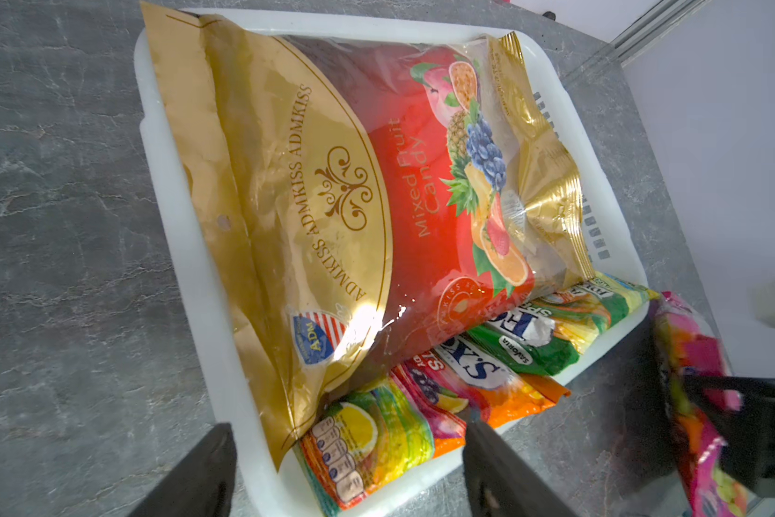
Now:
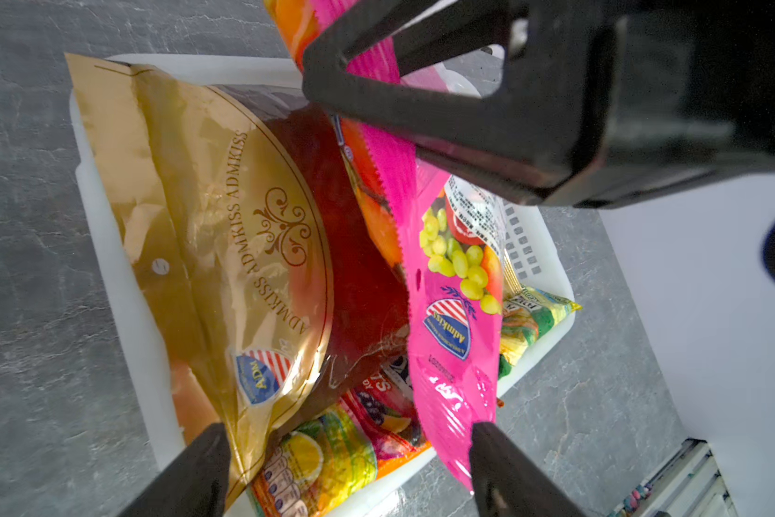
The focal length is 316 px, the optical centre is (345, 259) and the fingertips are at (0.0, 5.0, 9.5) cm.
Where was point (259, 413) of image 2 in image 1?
[312, 374]
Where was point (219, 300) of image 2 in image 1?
[279, 259]
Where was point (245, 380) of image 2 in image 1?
[300, 340]
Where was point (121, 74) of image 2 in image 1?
[190, 25]
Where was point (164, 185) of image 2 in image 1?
[228, 141]
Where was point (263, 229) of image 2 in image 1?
[324, 190]
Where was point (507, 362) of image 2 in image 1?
[575, 350]
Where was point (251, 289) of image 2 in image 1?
[310, 251]
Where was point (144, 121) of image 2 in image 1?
[211, 75]
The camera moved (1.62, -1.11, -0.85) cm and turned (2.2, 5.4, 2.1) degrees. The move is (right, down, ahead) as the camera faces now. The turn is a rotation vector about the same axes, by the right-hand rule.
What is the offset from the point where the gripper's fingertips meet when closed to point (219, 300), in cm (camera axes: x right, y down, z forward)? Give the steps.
Match in image 1: (279, 259)
Lens distortion: small
Corrected for the turn = (279, 259) rotated by (-2.2, -5.4, -2.1) degrees = (247, 274)
Parallax in x = 247 − 219 = 28 px
Pixels from centre = 247 − 345 = -98 px
Depth = (focal length × move right − pixels from centre × move ahead) ÷ parallax = (316 × 1.62 − (-98) × (-0.85)) ÷ 28 = (511.92 − 83.3) ÷ 28 = 428.62 ÷ 28 = 15.3 cm
Right of the camera ≈ -6.1 cm
Down from the camera ≈ 1.8 cm
Offset = (right, down, depth) − fingertips = (-6.1, 1.8, 15.3) − (0.0, 5.0, 9.5) = (-6.1, -3.2, 5.8) cm
Between the fingers? no
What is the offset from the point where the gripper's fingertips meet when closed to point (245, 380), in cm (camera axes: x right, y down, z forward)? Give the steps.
Match in image 1: (300, 340)
Lens distortion: small
Corrected for the turn = (300, 340) rotated by (-2.2, -5.4, -2.1) degrees = (272, 357)
Parallax in x = 272 − 245 = 27 px
Pixels from centre = 272 − 345 = -73 px
Depth = (focal length × move right − pixels from centre × move ahead) ÷ parallax = (316 × 1.62 − (-73) × (-0.85)) ÷ 27 = (511.92 − 62.05) ÷ 27 = 449.87 ÷ 27 = 16.7 cm
Right of the camera ≈ -5.3 cm
Down from the camera ≈ 6.0 cm
Offset = (right, down, depth) − fingertips = (-5.3, 6.0, 16.7) − (0.0, 5.0, 9.5) = (-5.3, 1.0, 7.2) cm
Between the fingers? no
